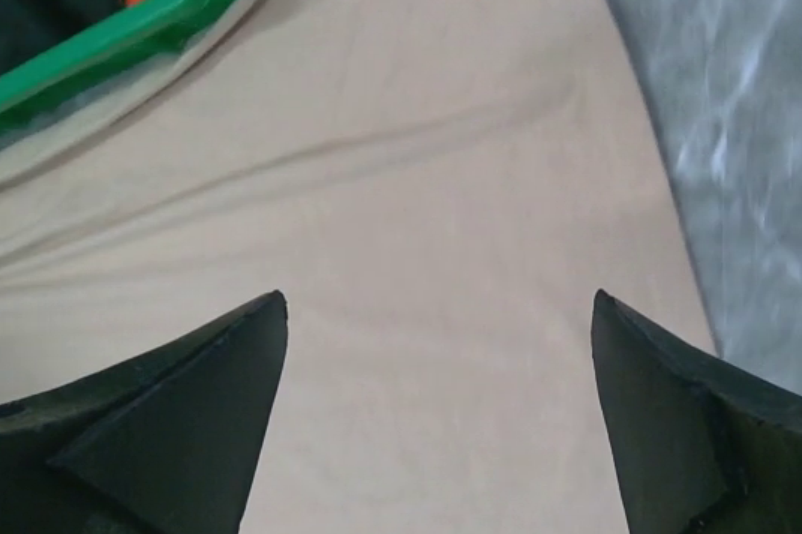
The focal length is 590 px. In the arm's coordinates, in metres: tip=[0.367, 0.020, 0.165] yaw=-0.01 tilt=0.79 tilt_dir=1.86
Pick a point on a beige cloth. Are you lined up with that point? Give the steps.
Beige cloth: at (412, 144)
Spot straight below the gripper: (538, 233)
Gap right in the image ~ -0.066 m
Gap up in the image ~ 0.044 m
Image right, in the arm's axes = (cos(yaw), sin(yaw)) = (cos(-0.01), sin(-0.01)) = (1.000, -0.010)
Image up, in the arm's axes = (-sin(yaw), cos(yaw)) = (0.010, 1.000)
Move = gap right * image right + gap up * image up = -0.066 * (1.000, -0.010) + 0.044 * (0.010, 1.000) = (-0.066, 0.045) m
Goal = tip + move = (0.367, 0.020) + (-0.066, 0.045) = (0.301, 0.065) m
Length of the move = sqrt((-0.066)**2 + 0.045**2) = 0.080 m
Lined up (within 0.02 m)? 0.080 >= 0.02, so no
